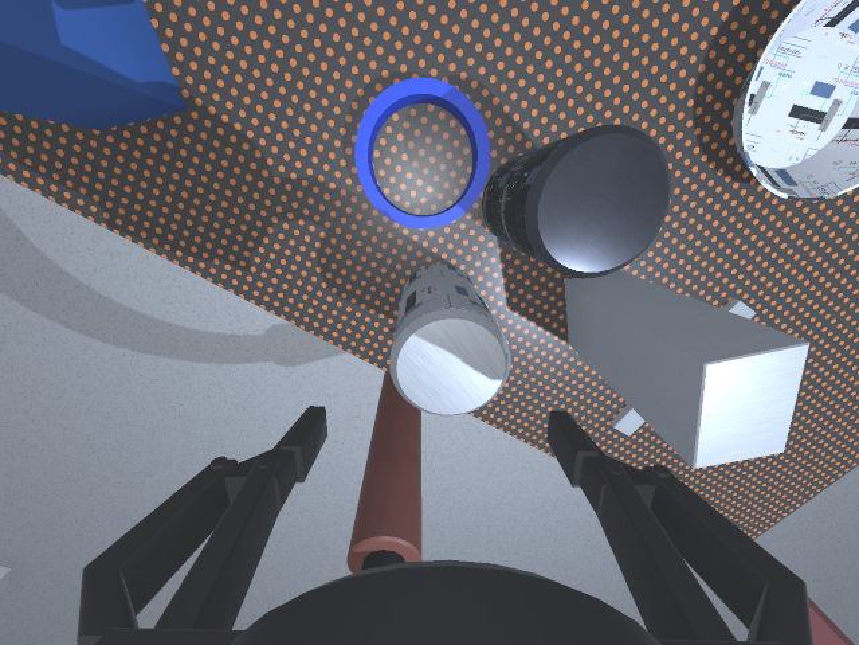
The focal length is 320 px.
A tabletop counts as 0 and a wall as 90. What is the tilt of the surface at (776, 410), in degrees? around 0 deg
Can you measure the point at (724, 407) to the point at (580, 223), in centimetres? around 11 centimeters
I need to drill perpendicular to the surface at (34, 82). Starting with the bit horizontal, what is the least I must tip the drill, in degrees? around 0 deg
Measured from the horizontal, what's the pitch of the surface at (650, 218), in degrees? around 0 deg
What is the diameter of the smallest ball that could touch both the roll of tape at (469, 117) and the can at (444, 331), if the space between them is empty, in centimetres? around 3 centimeters
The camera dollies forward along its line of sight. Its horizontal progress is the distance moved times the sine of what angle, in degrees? around 22 deg
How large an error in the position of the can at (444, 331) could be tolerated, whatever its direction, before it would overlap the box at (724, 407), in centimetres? around 8 centimeters
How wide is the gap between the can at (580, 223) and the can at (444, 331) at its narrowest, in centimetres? around 4 centimeters
